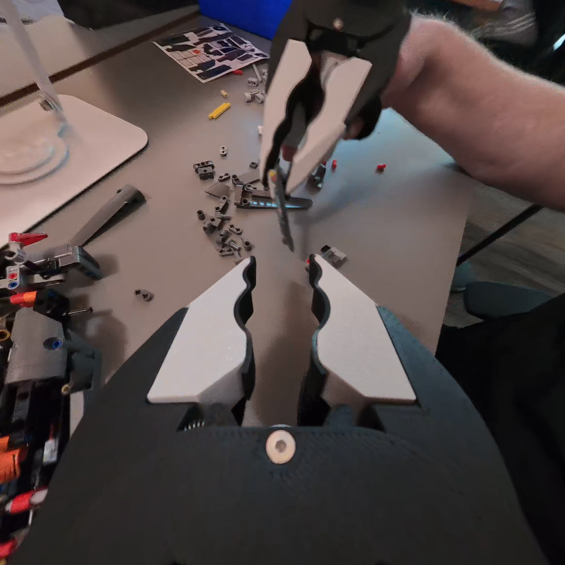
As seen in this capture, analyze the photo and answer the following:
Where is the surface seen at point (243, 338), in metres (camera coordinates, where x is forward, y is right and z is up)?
(0.079, -0.013, -0.019)

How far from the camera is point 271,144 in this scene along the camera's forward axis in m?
0.187

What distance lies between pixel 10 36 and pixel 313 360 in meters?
0.683

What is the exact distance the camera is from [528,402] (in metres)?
0.190

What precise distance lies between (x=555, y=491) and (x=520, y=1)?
210.4 centimetres

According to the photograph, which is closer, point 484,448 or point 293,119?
point 484,448

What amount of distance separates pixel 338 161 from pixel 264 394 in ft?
0.960

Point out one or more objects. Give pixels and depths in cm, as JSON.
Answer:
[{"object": "small grey block", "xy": [334, 255], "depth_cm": 22.8}]

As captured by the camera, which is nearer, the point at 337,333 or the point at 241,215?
the point at 337,333

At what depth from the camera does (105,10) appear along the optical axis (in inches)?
16.08

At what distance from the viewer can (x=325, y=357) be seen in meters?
0.073

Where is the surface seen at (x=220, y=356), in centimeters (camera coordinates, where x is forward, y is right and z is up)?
(7.3, -1.9, -2.3)

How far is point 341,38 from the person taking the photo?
16.9cm

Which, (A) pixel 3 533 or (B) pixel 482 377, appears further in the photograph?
(B) pixel 482 377

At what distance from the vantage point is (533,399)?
18.9 cm

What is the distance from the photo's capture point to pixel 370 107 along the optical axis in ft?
0.604

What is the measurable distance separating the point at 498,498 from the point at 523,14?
2145 mm

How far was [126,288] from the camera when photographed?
211 mm
